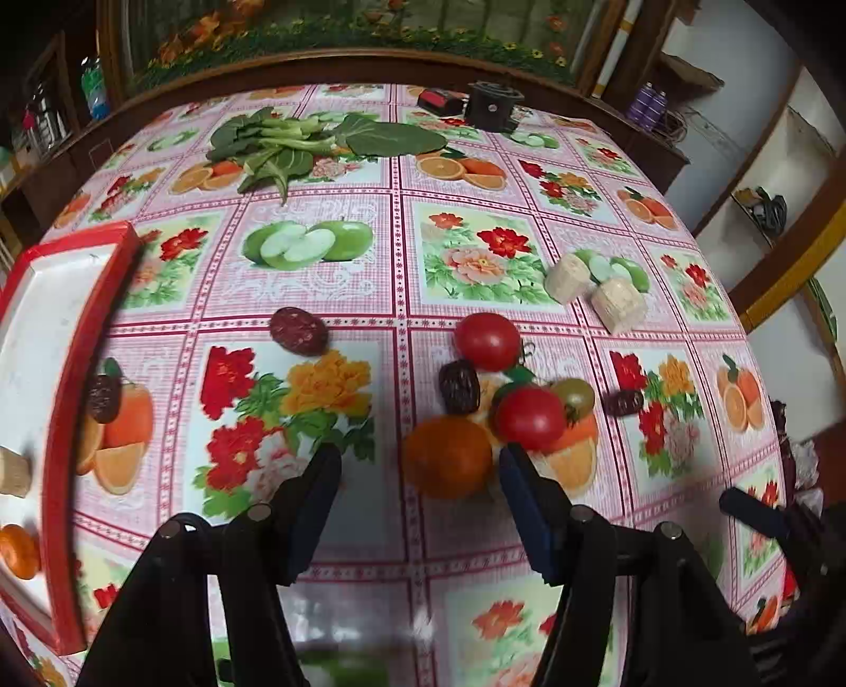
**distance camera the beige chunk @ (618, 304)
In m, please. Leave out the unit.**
0.177

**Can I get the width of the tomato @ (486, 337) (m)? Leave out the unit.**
0.031

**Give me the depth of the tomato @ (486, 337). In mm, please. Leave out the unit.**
148

